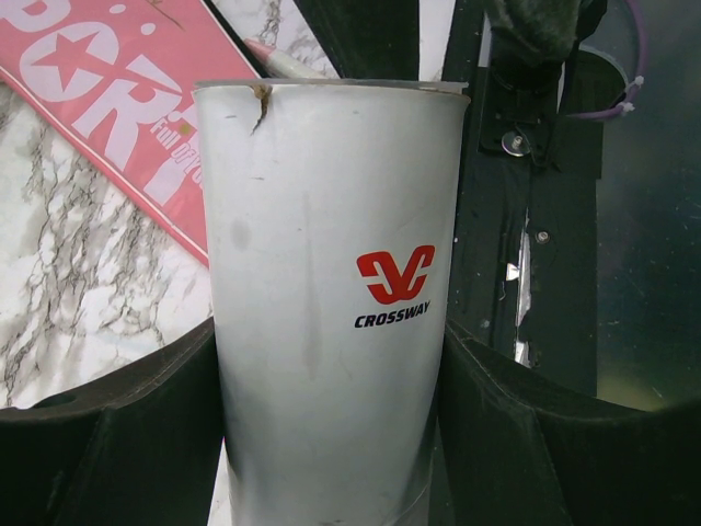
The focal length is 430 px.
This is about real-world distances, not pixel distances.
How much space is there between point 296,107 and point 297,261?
0.094 feet

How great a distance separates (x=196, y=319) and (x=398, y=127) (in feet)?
1.069

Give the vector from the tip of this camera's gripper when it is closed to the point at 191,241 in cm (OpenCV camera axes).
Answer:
(-13.5, -4.2, 22.5)

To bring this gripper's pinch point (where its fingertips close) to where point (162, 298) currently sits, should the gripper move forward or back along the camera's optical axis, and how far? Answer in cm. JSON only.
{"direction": "forward", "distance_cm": 22.4}

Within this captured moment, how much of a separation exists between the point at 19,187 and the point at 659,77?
25.87 inches

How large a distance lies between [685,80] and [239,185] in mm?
525

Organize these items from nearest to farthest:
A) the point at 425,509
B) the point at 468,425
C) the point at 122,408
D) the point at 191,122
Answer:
1. the point at 122,408
2. the point at 468,425
3. the point at 425,509
4. the point at 191,122

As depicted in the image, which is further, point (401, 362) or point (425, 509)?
point (425, 509)

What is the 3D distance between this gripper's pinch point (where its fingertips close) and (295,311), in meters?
0.062

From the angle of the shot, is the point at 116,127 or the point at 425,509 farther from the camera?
the point at 116,127

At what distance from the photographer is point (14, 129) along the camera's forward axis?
452 mm

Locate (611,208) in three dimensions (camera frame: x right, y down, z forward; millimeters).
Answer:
(232, -53, 382)

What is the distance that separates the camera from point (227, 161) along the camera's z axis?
3.37 inches

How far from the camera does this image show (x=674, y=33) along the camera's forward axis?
452mm

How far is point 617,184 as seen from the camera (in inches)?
15.38

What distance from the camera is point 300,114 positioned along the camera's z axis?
0.076 m

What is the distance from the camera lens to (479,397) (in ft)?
0.295

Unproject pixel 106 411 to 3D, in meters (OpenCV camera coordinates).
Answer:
(-0.039, 0.023, 0.067)

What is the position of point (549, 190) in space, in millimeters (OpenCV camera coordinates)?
(180, -72, 392)

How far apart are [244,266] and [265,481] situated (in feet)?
0.179

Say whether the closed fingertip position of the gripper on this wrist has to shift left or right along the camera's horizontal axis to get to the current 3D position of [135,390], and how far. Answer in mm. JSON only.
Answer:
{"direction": "left", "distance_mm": 35}

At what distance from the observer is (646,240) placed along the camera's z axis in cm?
36.9

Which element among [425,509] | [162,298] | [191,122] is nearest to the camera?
[425,509]

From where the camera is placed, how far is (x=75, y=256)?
15.46 inches

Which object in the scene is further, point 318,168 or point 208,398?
point 208,398

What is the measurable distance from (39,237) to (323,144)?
17.19 inches

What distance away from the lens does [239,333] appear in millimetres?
96
